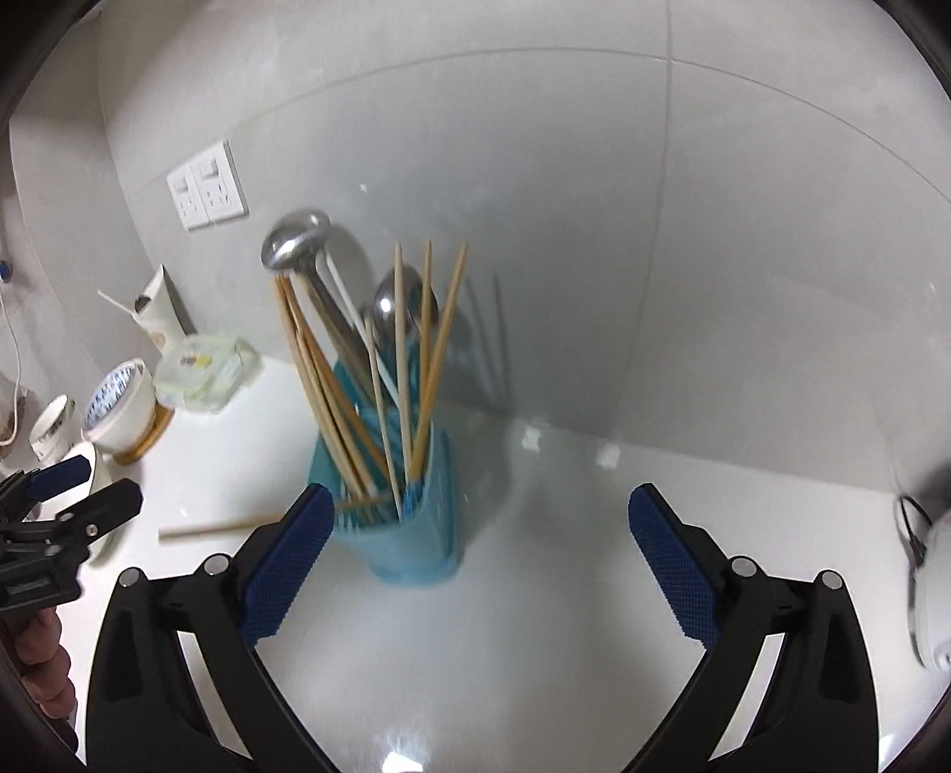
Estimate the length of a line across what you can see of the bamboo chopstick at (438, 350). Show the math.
True span ≈ 17.7 cm
Edge pixels: (411, 481), (461, 245)
Span in the image = √((461 − 411)² + (481 − 245)²) = 241 px
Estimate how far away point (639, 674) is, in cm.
20.1
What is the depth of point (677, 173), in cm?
16.7
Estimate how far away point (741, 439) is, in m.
0.287
